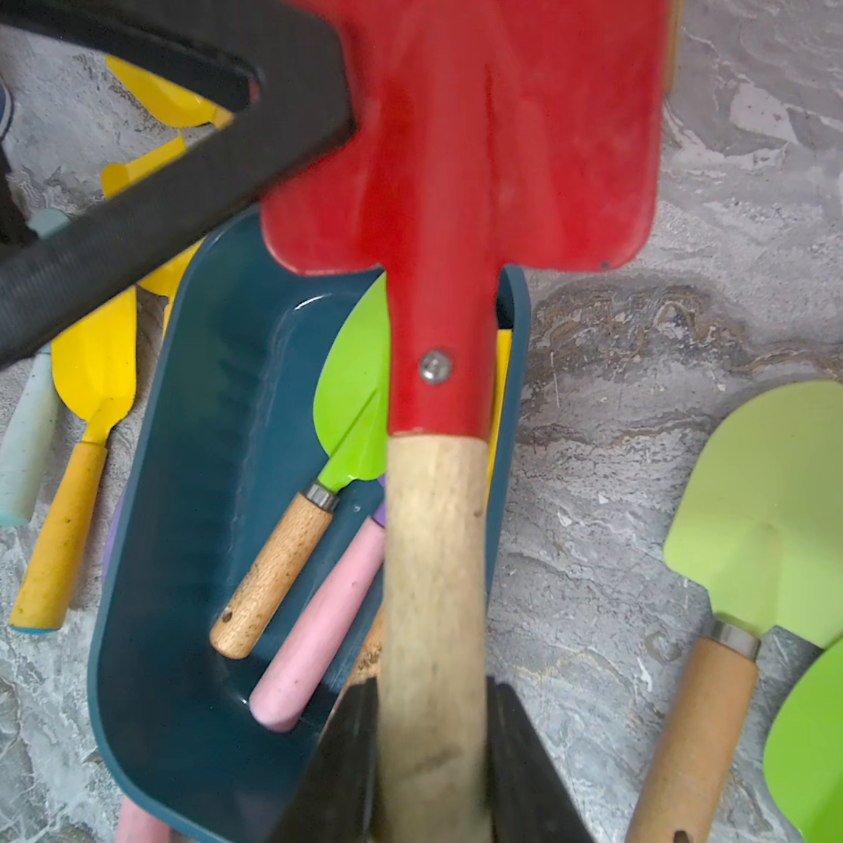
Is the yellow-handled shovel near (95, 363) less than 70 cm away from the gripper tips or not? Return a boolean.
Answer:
true
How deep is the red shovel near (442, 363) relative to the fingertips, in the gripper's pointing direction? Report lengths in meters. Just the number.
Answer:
0.018
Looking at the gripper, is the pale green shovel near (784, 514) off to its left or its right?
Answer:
right
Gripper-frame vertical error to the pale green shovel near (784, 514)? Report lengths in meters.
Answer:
0.032 down
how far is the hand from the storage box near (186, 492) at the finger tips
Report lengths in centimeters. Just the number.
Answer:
19.2
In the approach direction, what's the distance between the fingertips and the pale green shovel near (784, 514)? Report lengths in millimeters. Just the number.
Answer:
106
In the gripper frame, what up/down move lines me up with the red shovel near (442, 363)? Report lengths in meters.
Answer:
0.060 up
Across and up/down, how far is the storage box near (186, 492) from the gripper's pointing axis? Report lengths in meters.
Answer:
0.123 left / 0.045 down
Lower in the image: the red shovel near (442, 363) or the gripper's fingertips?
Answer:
the gripper's fingertips
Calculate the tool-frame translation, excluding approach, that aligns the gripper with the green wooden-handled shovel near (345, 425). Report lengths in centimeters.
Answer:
4.8 left / 2.4 down
